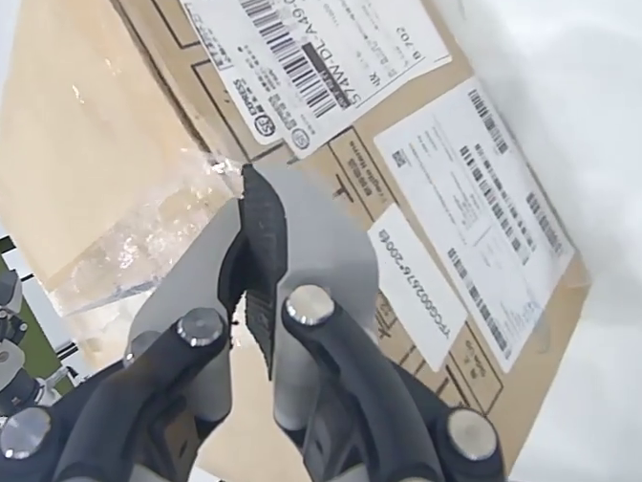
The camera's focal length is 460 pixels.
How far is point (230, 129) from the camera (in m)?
0.134
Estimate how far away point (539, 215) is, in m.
0.202
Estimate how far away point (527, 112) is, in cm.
21.5
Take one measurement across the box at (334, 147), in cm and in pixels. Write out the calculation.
True span ≈ 25.2 cm
Endpoints: (10, 69), (545, 199)
Apparent span = √((545 − 10)² + (199 − 69)²) = 551 px
